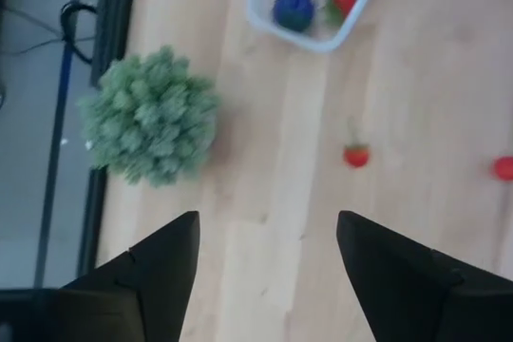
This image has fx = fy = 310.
**Question:** Tell me whether the red cherry at column 509, row 167 sits left of the fingers.
**Answer:** No.

**Question:** So how far away from us is the red cherry at column 509, row 167 in this picture? Answer in cm.
**Answer:** About 28.7 centimeters.

